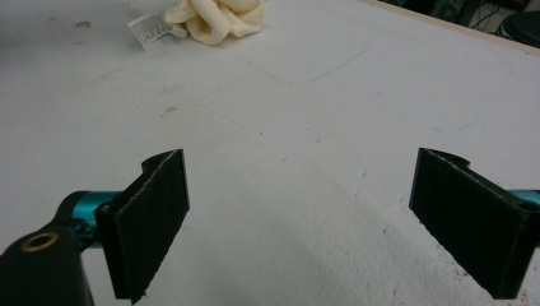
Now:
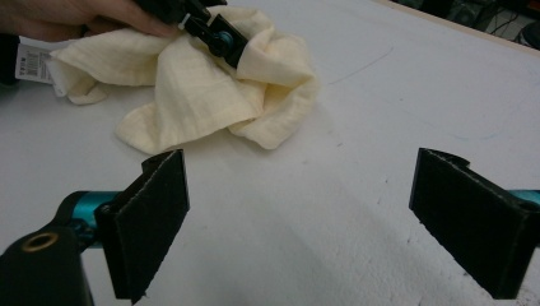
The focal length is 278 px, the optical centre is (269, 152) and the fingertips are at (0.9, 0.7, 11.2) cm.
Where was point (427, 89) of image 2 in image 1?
[404, 83]
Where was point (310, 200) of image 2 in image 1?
[288, 196]
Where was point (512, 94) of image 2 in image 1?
[487, 85]
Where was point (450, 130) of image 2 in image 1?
[426, 122]
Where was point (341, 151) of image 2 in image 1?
[319, 146]
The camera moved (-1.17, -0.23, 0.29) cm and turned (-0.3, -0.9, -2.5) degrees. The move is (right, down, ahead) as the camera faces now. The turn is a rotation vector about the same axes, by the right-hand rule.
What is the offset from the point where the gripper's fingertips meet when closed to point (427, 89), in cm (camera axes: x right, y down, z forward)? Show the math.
In image 1: (404, 83)
Lens distortion: small
With the camera's turn undone = (404, 83) rotated by (0.3, 0.9, 2.5) degrees = (413, 87)
Disparity in x = 413 - 427 = -14 px
Pixels from centre = 413 - 269 = 144 px
Depth = (focal length * move right - pixels from centre * move ahead) / disparity = (278 * (-1.17) - 144 * 0.29) / (-14) = (-325.26 - 41.76) / (-14) = -367.02 / (-14) = 26.2 cm
Right of the camera = (x - centre x) * depth / focal length = (427 - 269) * 26.2 / 278 = 14.9 cm
Down from the camera = (y - centre y) * depth / focal length = (89 - 152) * 26.2 / 278 = -5.9 cm
From the fingertips = (right, down, depth) - fingertips = (14.9, -5.9, 26.2) - (0.9, 0.7, 11.2) = (14.0, -6.6, 15.0) cm
Is that point where the fingertips would close? no
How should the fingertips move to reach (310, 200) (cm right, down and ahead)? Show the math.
In image 1: (288, 196)
Lens distortion: small
With the camera's turn undone = (288, 196) rotated by (0.3, 0.9, 2.5) degrees = (290, 195)
Disparity in x = 290 - 310 = -20 px
Pixels from centre = 290 - 269 = 21 px
Depth = (focal length * move right - pixels from centre * move ahead) / disparity = (278 * (-1.17) - 21 * 0.29) / (-20) = (-325.26 - 6.09) / (-20) = -331.35 / (-20) = 16.6 cm
Right of the camera = (x - centre x) * depth / focal length = (310 - 269) * 16.6 / 278 = 2.4 cm
Down from the camera = (y - centre y) * depth / focal length = (200 - 152) * 16.6 / 278 = 2.9 cm
From the fingertips = (right, down, depth) - fingertips = (2.4, 2.9, 16.6) - (0.9, 0.7, 11.2) = (1.5, 2.2, 5.4) cm
Is that point where the fingertips would close? no
